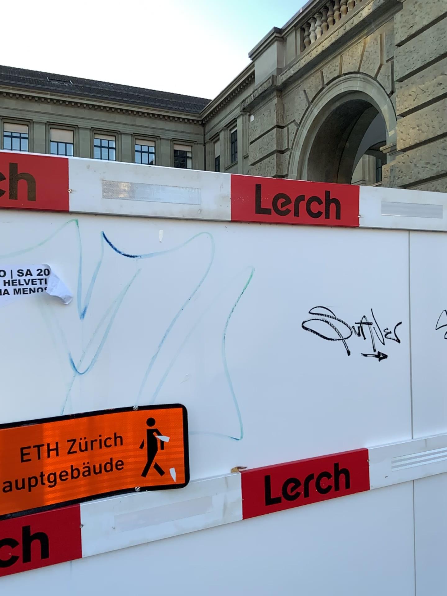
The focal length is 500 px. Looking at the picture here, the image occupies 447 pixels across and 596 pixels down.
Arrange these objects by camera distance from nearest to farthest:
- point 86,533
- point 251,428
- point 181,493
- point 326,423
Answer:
point 86,533
point 181,493
point 251,428
point 326,423

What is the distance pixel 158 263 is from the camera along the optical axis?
1.49 meters

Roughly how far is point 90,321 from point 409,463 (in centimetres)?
130

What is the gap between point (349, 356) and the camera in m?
1.79

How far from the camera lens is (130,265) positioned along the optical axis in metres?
1.47

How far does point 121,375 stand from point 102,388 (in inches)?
2.6

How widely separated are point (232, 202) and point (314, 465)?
3.04ft

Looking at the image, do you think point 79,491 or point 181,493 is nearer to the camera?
point 79,491

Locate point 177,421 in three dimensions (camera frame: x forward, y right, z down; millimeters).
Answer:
(1458, -134, 382)

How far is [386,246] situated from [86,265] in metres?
1.11

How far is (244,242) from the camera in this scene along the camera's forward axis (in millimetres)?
1613

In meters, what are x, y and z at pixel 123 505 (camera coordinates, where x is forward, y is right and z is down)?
(1.42, -0.28, 0.61)

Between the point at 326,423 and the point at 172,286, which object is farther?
the point at 326,423

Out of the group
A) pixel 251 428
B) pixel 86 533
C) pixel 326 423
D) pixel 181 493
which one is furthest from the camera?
pixel 326 423

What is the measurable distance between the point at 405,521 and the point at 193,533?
0.87 m

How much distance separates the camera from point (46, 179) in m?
1.35

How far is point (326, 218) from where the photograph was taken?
1.74m

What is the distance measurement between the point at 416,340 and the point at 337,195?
0.66m

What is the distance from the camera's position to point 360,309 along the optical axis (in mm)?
1821

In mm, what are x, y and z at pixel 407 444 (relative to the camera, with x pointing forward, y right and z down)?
(1873, 698, 578)

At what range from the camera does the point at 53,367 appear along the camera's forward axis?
1.38 meters

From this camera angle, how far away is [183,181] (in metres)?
1.51

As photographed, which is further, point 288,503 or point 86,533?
point 288,503
